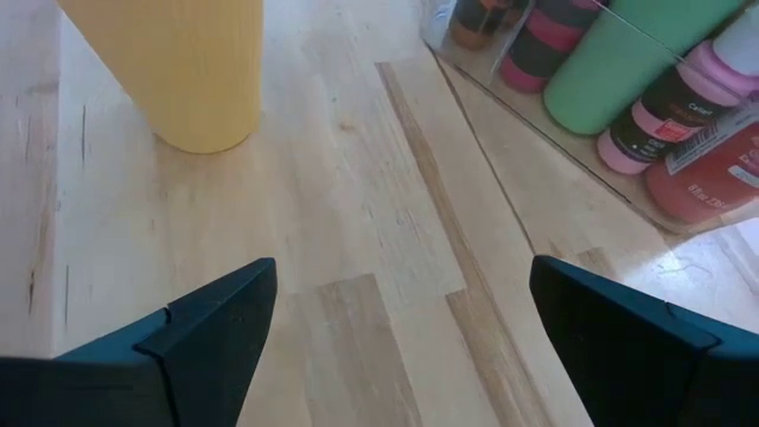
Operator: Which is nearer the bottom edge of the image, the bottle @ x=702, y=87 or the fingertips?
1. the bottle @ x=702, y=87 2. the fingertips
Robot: 2
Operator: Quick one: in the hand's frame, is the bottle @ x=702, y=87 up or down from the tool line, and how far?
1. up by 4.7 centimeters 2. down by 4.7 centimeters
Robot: 1
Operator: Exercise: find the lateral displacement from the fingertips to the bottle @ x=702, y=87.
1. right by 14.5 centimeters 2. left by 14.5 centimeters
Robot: 1
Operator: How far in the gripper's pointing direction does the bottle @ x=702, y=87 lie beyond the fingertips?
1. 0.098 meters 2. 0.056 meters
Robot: 1
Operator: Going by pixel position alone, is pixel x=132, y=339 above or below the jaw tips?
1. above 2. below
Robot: 2
